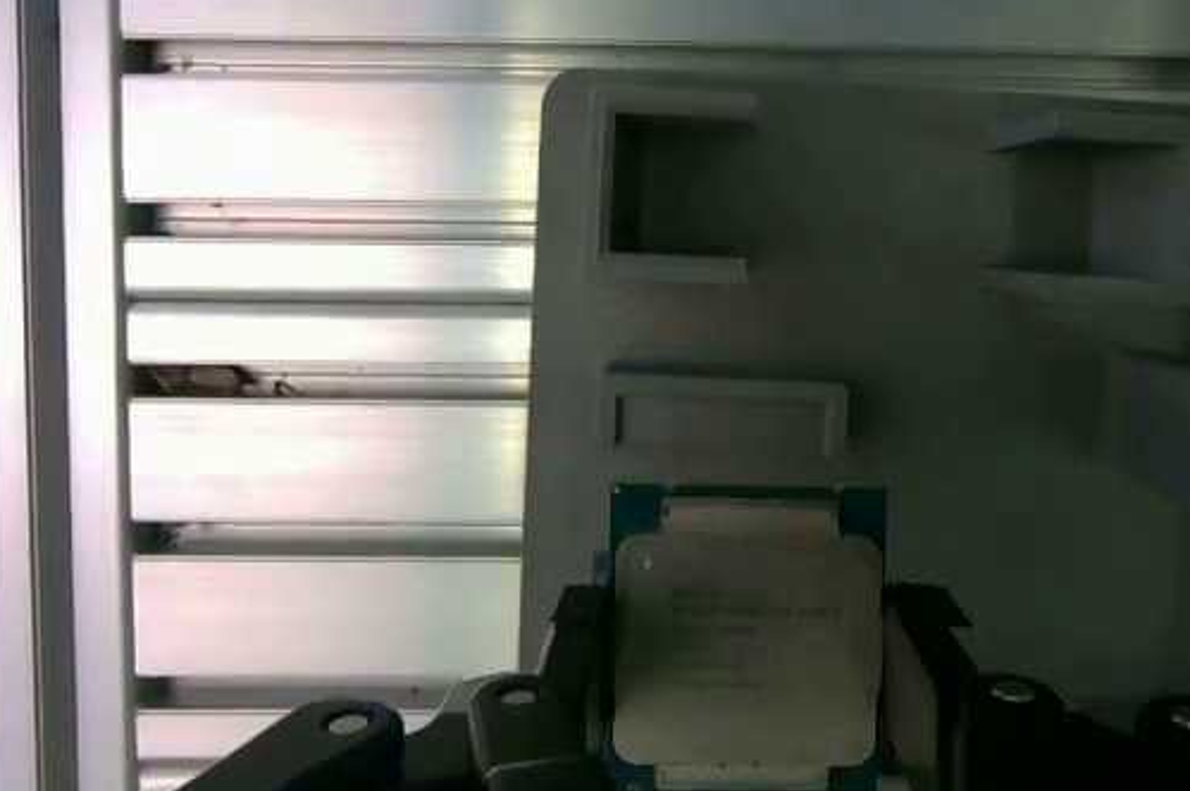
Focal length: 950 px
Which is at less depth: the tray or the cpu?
The cpu is nearer the lens.
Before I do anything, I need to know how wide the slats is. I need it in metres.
About 0.029 m.
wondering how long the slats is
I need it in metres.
Looks like 0.100 m.
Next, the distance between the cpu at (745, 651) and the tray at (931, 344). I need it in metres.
My estimate is 0.103 m.
